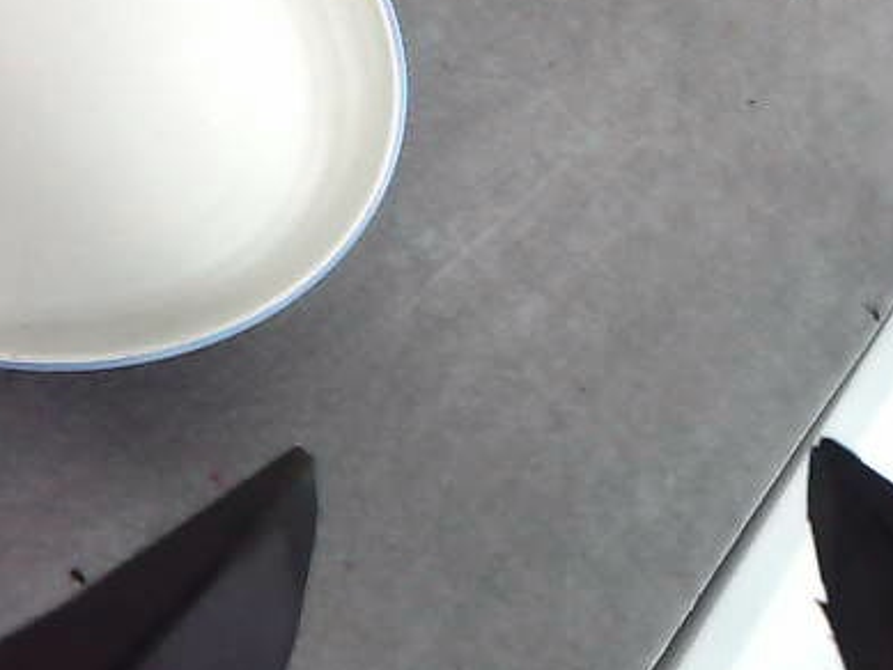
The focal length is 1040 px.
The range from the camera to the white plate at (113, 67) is 31.7 cm.
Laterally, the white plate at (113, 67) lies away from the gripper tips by 13.8 cm left.
